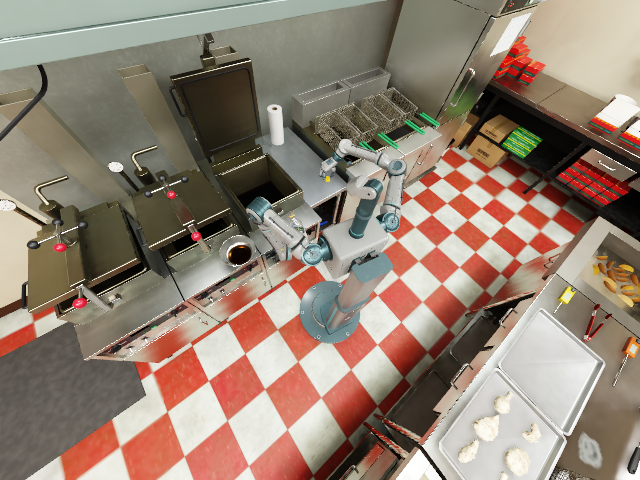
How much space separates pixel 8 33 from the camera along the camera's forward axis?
13.40 inches

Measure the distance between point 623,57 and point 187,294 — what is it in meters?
4.499

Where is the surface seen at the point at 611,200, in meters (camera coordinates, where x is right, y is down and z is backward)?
(3.120, -0.423, -2.468)

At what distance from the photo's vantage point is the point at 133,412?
5.326 feet

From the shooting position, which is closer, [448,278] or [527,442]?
[527,442]

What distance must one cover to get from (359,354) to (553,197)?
130.79 inches

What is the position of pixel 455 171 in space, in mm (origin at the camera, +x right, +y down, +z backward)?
(1846, -933, -3143)

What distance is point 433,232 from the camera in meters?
2.601

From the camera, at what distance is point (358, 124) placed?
6.570 ft

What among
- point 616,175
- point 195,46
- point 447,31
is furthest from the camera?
point 616,175

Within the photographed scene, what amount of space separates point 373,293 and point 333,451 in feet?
3.937

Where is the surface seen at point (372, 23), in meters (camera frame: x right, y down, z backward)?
(0.459, -1.894, -2.018)

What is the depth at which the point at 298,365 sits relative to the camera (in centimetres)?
184.4

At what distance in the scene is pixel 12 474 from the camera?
1426 millimetres

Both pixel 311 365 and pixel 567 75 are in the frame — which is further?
pixel 567 75

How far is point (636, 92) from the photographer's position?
2.381m

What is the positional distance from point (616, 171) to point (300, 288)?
331.4cm

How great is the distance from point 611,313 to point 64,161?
3.077 metres

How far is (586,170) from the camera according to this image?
99.77 inches

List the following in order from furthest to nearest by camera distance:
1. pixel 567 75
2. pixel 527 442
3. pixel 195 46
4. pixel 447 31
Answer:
pixel 567 75 → pixel 447 31 → pixel 195 46 → pixel 527 442

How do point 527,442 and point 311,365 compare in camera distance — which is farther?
point 311,365

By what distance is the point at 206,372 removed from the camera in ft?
5.821

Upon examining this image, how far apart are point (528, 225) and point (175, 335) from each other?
3.741 meters
